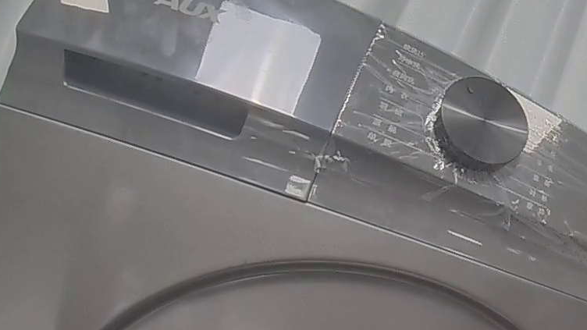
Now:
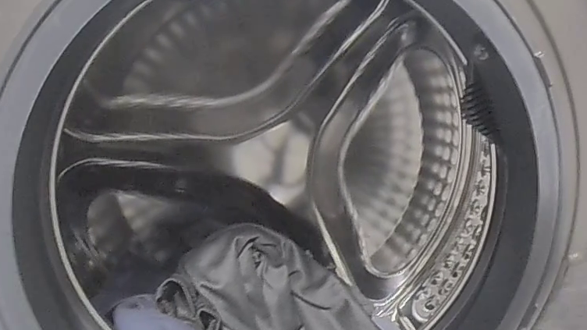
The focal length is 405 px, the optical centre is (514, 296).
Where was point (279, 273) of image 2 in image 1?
out of view
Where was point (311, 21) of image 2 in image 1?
hidden
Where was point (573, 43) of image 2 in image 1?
out of view
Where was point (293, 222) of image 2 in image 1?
out of view
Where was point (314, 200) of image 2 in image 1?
out of view
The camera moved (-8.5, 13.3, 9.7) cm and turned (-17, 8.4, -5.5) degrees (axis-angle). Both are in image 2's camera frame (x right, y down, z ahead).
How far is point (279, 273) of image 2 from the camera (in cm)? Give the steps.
In image 1: out of view, so can't triangulate
Estimated depth ≈ 35.9 cm
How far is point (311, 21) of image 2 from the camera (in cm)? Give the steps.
In image 1: hidden, so can't triangulate
Estimated depth ≈ 35.2 cm
